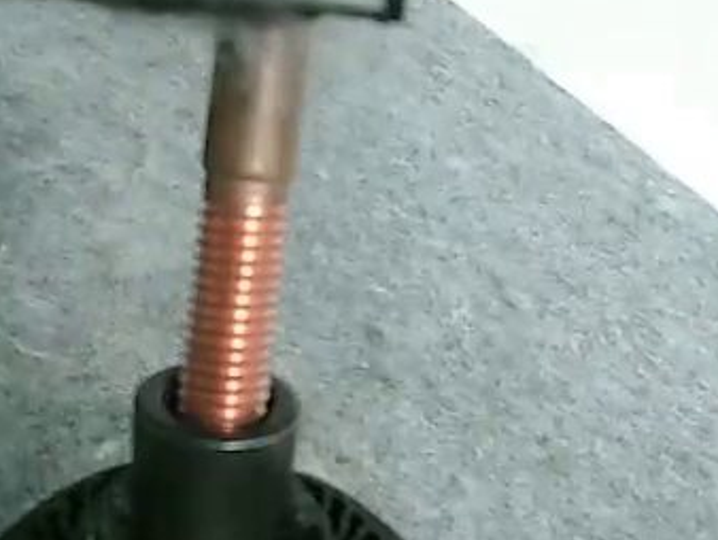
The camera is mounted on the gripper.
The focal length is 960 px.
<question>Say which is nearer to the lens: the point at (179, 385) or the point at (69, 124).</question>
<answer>the point at (179, 385)</answer>
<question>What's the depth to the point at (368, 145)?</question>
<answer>365mm</answer>
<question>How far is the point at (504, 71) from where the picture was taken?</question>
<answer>458mm</answer>
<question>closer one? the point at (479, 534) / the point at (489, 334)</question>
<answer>the point at (479, 534)</answer>
